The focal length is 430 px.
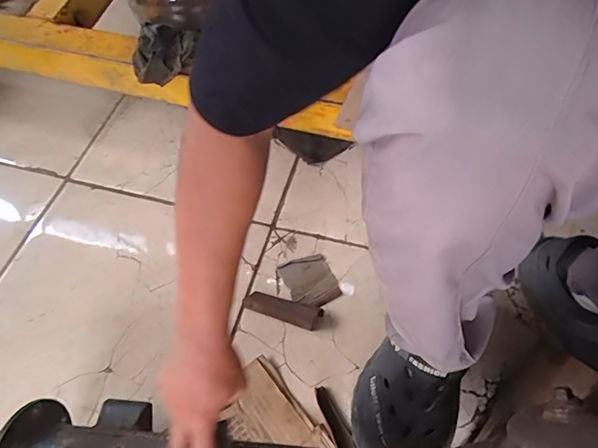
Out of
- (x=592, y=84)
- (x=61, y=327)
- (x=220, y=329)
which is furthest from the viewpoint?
(x=61, y=327)

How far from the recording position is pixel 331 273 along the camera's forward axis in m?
0.664

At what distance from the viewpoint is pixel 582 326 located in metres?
0.548

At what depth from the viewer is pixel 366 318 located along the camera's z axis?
0.624 metres

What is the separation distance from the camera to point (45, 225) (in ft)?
2.378

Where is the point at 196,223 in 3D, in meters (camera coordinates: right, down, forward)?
(-0.090, 0.000, 0.373)

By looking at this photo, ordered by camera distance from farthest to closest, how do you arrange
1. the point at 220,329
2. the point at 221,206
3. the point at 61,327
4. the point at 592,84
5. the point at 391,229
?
1. the point at 61,327
2. the point at 220,329
3. the point at 221,206
4. the point at 391,229
5. the point at 592,84

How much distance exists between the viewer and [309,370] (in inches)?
23.24

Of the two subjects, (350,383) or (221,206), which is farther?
(350,383)

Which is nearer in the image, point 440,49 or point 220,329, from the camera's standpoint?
point 440,49

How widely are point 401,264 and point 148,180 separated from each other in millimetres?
621

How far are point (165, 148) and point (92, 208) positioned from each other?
0.176m

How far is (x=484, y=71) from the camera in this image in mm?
179

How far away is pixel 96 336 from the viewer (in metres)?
0.625

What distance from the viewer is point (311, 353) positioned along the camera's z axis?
0.604 meters

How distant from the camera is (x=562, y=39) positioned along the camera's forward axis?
0.174 meters

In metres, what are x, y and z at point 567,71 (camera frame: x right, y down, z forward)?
(0.103, -0.059, 0.173)

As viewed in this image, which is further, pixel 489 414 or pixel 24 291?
pixel 24 291

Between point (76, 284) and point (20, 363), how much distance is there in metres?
0.133

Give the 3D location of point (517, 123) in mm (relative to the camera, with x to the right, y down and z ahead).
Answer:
(87, -40, 179)

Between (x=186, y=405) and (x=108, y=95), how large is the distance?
2.305 feet

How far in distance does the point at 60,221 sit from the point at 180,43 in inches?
14.22

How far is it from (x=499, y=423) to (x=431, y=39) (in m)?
0.508
